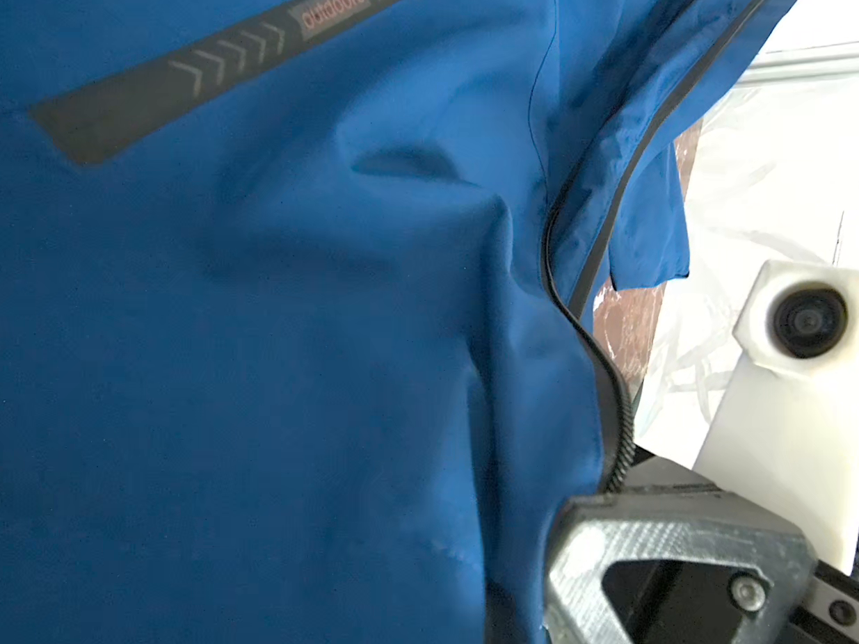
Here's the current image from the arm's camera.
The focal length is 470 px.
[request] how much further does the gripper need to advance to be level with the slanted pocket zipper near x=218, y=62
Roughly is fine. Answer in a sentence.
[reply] The fingertips would draw level with the slanted pocket zipper near x=218, y=62 after a forward move of 8 centimetres.
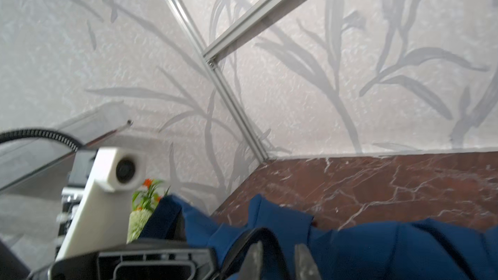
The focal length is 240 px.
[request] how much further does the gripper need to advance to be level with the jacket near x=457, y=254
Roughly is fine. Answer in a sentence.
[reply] The fingertips would draw level with the jacket near x=457, y=254 after a forward move of 7 centimetres.
